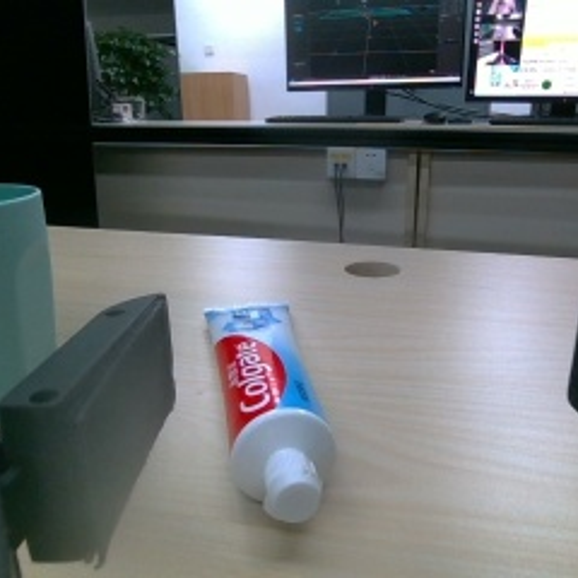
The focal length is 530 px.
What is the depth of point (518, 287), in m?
0.423
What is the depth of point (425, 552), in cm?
17.0
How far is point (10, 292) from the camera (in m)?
0.226
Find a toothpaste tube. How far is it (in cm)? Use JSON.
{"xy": [280, 432], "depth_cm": 17.9}
